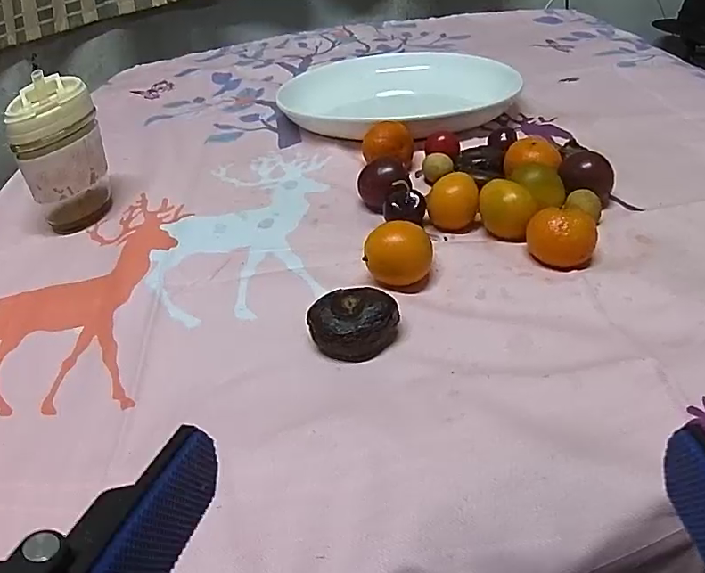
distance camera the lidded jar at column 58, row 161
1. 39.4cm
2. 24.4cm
1
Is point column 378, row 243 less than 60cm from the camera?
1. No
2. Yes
2
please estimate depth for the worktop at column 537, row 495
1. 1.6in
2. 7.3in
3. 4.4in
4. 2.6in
2
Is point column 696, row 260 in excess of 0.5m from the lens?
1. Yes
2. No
2
